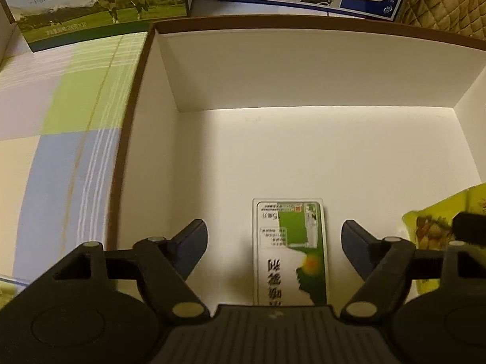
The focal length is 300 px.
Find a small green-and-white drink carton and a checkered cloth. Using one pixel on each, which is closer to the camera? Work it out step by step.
Small green-and-white drink carton: at (290, 251), depth ≈ 20.9 cm
Checkered cloth: at (45, 124), depth ≈ 27.5 cm
Compare the depths: 20.9 < 27.5
Closer to the camera: small green-and-white drink carton
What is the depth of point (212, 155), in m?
0.276
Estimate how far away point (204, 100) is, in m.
0.285
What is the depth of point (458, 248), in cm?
8.2
